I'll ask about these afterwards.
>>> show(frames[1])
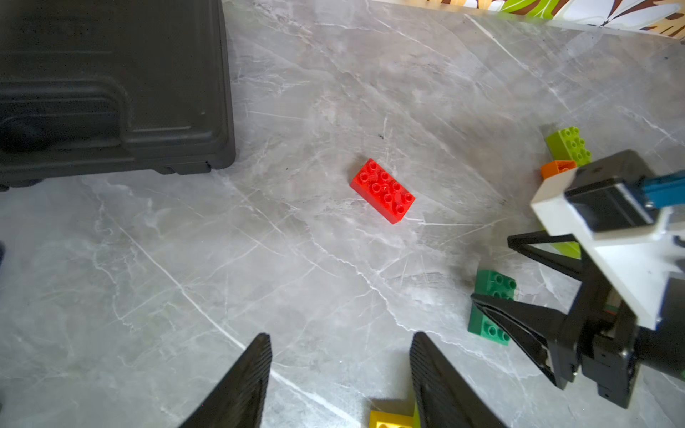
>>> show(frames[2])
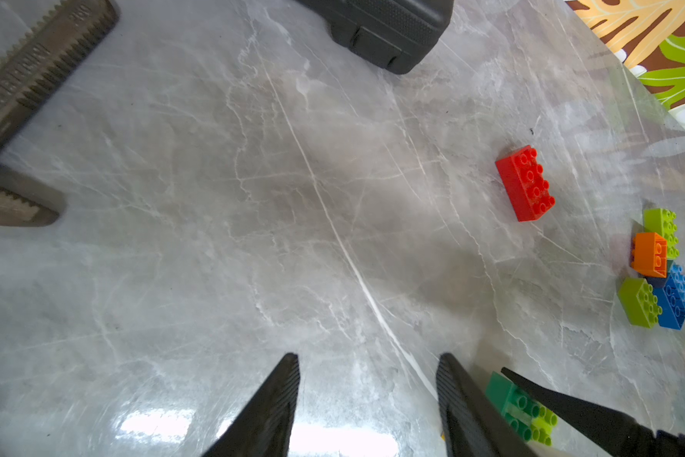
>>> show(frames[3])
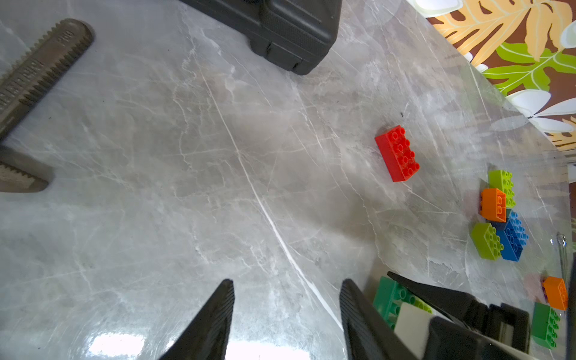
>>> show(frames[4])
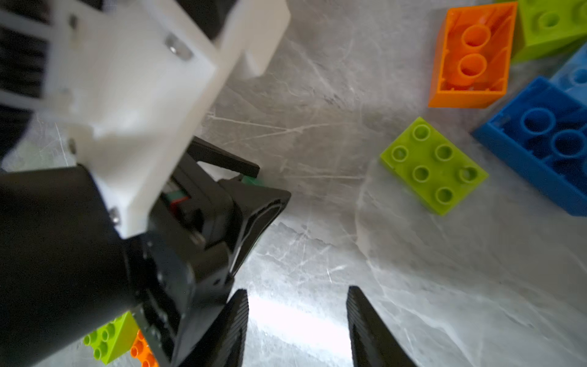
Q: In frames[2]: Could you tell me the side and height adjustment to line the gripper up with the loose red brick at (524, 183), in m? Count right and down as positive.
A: +0.153, -0.007
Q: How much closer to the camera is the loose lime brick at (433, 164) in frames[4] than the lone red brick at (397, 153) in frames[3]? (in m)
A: 0.142
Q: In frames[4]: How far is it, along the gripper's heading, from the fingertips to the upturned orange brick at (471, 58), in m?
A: 0.072
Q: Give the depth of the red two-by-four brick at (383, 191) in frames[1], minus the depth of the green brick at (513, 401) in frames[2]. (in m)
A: 0.062
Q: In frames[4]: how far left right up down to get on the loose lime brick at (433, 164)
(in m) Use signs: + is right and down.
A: +0.082, -0.043
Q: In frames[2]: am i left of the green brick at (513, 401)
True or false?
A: True
